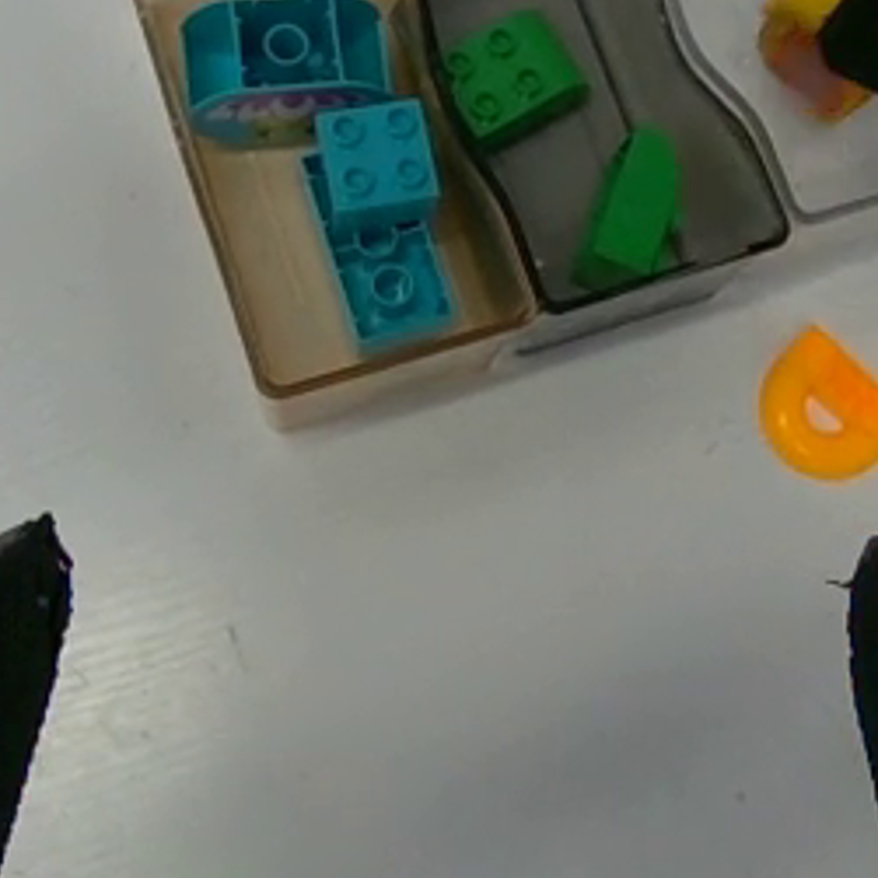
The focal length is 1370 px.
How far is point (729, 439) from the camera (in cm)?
45.3
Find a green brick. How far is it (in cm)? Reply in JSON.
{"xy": [512, 75], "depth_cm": 44.6}
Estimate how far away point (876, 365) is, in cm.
46.7
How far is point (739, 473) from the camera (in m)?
0.451
